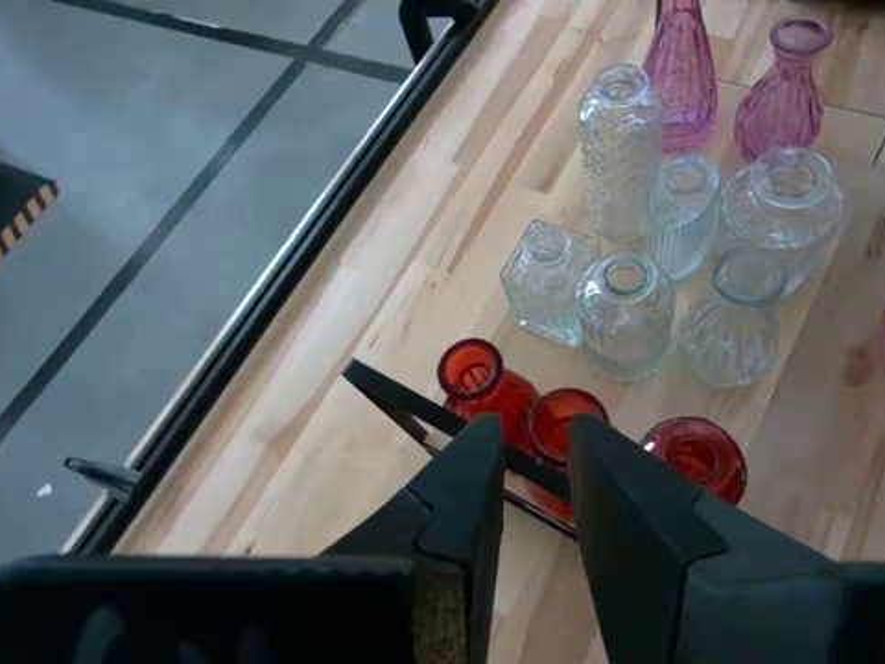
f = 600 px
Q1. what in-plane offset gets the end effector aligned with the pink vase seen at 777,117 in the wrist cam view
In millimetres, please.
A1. 195 to the right / 59 up

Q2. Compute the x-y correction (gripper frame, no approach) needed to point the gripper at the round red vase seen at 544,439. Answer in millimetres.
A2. 19 to the right / 102 down

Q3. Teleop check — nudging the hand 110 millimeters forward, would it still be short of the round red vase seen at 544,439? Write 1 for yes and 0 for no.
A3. 1

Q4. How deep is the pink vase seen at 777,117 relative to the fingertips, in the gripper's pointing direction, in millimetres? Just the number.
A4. 358

